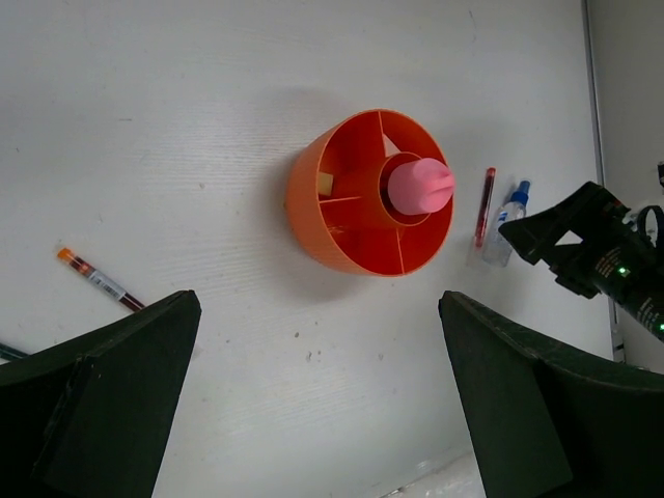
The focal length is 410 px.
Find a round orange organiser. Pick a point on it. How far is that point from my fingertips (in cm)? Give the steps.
Where the fingertips would meet: at (318, 299), depth ≈ 14.9 cm
Round orange organiser: at (347, 223), depth ≈ 39.2 cm
Forward = object depth - fingertip depth = 39.2 - 14.9 = 24.3 cm
Right of the fingertips ≈ 1.8 cm
Down from the fingertips ≈ -4.6 cm
Straight-line distance = √(forward² + right² + down²) = √(24.3² + 1.8² + (-4.6)²) = 24.8 cm
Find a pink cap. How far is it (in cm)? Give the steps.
Pixel: (420, 186)
Edges: (389, 196), (453, 178)
Size in the image = √((453 - 389)² + (196 - 178)²) = 66 px
Physical size ≈ 5.0 cm
Distance = focal length × physical size / size in the image = 410 × 5.0 / 66 = 31.1 cm
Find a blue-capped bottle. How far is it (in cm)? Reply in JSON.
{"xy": [496, 253], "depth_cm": 53.1}
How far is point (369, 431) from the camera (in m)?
0.46
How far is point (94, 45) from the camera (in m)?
0.34
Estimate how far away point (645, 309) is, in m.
0.35
